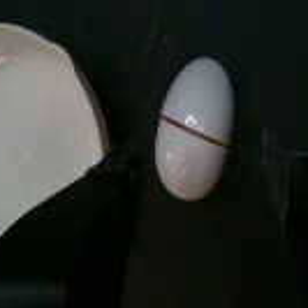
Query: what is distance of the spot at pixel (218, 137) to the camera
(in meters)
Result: 0.183 m.
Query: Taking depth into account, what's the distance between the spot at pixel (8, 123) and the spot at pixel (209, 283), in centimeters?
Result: 14.3 cm.
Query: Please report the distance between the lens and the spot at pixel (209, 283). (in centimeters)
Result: 23.0 cm.
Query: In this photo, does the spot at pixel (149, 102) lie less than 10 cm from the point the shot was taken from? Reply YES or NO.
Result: NO.
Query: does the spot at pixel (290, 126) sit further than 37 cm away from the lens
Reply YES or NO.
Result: NO.
